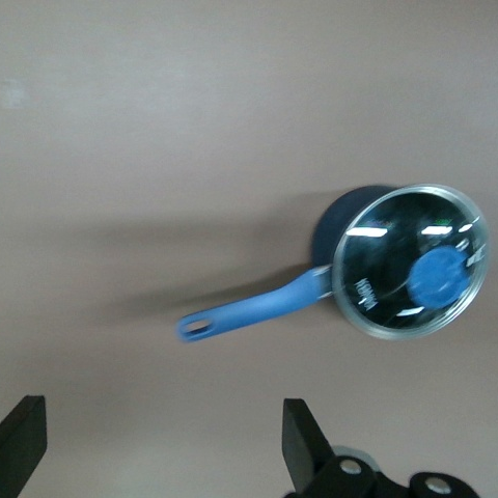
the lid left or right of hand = right
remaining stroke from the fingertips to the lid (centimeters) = 25.3
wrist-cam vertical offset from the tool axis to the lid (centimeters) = up: 3.1
